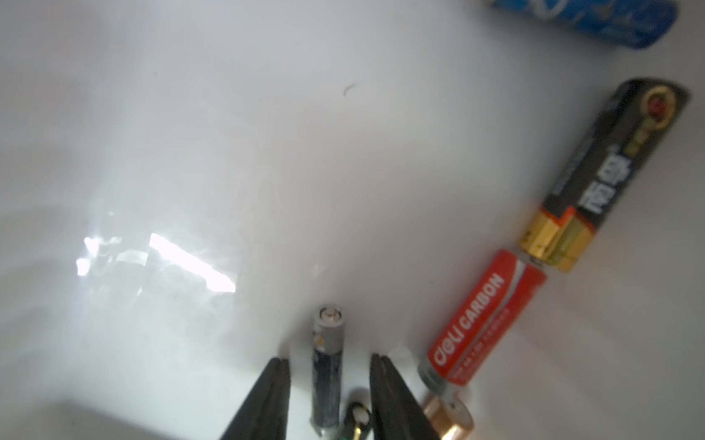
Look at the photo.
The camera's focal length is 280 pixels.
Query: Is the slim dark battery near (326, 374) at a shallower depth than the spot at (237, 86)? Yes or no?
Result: no
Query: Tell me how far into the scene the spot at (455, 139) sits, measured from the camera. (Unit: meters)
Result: approximately 0.081 m
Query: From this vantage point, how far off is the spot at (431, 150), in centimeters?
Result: approximately 8.1 cm
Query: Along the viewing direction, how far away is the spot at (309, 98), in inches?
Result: approximately 2.8 in
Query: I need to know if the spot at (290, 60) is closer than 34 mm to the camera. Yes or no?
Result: no
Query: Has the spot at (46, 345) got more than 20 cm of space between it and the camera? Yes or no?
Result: no
